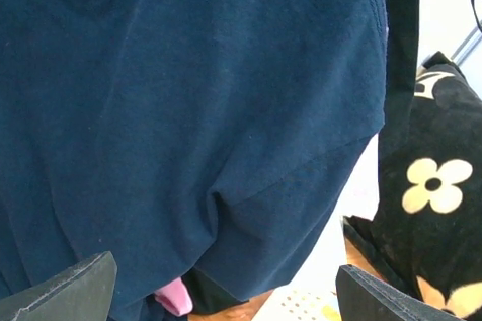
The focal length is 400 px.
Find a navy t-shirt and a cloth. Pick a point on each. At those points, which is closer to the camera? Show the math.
Navy t-shirt: at (175, 123), depth ~ 21.9 cm
Cloth: at (173, 296), depth ~ 43.6 cm
Depths: 21.9 < 43.6
Answer: navy t-shirt
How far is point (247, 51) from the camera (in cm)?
19.8
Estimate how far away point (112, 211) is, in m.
0.250
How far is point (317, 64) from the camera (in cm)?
19.4
